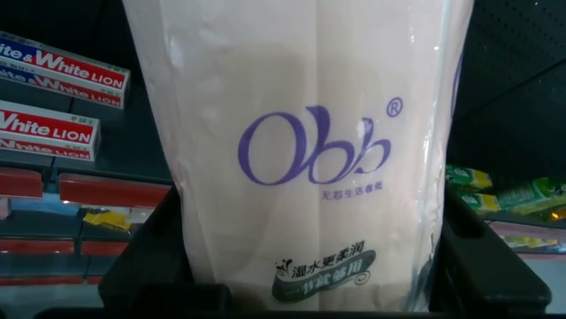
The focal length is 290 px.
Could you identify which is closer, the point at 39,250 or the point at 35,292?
the point at 39,250

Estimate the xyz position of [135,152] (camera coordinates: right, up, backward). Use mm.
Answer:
(-185, 9, -371)

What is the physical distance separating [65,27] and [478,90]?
2.932 ft

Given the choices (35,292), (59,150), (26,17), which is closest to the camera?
(59,150)

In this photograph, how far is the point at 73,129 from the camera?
30.7cm

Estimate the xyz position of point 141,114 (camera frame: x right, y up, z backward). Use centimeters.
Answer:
(-19.0, 6.1, -39.4)

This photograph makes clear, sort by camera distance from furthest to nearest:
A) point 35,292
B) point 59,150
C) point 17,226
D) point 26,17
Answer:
point 35,292 > point 17,226 > point 26,17 > point 59,150

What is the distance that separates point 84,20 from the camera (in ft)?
1.403

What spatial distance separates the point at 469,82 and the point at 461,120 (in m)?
0.161

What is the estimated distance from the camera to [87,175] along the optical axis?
0.336 meters

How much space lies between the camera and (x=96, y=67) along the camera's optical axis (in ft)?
1.124

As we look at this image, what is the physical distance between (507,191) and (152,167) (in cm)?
76.6

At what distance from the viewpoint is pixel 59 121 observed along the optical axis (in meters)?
0.304

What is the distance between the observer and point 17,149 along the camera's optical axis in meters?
0.304

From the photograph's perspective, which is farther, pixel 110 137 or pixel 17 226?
pixel 17 226

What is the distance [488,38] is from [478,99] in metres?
0.221

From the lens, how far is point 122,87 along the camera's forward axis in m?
0.352

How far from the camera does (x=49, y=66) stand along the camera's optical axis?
32.2 cm

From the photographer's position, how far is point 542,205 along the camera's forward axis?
685mm

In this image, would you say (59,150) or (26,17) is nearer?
(59,150)

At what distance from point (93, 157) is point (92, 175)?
2.3cm

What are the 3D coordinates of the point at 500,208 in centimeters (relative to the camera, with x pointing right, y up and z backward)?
(51.9, -11.5, -69.0)

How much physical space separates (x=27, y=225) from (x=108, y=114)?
44.5 centimetres
